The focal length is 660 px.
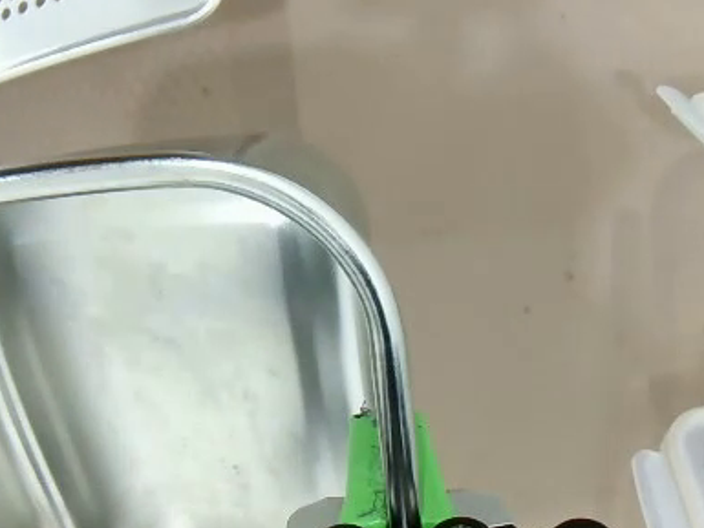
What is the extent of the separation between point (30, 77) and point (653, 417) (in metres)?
0.374

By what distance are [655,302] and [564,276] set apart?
4.9 centimetres

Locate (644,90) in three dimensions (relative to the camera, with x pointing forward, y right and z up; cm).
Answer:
(28.0, 13.3, 8.3)

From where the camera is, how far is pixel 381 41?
0.291m

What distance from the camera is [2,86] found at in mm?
322

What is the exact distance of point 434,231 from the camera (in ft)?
1.007

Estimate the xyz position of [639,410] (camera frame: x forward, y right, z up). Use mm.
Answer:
(312, 147, -74)

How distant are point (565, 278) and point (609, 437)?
0.295ft

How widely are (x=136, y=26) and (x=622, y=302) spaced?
10.43 inches

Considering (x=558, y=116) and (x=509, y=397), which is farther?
(x=509, y=397)

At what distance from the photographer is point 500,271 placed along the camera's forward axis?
307 mm

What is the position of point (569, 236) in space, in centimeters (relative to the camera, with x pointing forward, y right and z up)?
(29.9, 10.1, 1.4)

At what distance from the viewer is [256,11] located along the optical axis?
0.296 metres

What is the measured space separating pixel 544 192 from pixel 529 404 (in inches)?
4.19

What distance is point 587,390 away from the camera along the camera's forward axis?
0.313 meters

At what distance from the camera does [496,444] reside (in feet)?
1.065

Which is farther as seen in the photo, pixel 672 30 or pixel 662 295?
pixel 662 295

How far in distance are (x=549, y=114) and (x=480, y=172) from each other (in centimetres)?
4.2

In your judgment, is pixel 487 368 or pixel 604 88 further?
pixel 487 368

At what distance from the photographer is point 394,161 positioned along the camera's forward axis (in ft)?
0.992

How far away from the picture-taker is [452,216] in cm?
30.4
